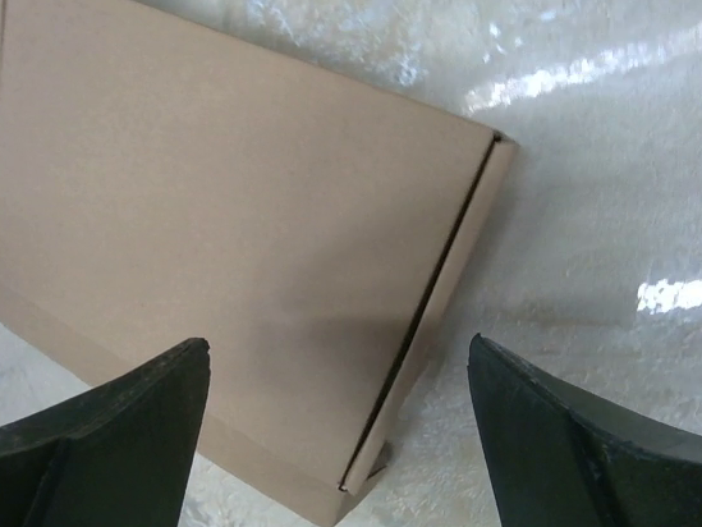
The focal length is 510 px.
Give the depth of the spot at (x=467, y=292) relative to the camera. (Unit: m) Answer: 0.179
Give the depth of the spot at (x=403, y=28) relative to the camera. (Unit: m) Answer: 0.171
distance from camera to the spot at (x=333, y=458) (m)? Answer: 0.176
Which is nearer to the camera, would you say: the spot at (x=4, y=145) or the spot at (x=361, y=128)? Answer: spot at (x=361, y=128)
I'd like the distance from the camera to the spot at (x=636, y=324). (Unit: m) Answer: 0.160
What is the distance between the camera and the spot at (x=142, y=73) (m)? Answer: 0.176
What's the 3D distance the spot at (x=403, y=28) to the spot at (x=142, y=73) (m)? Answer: 0.091
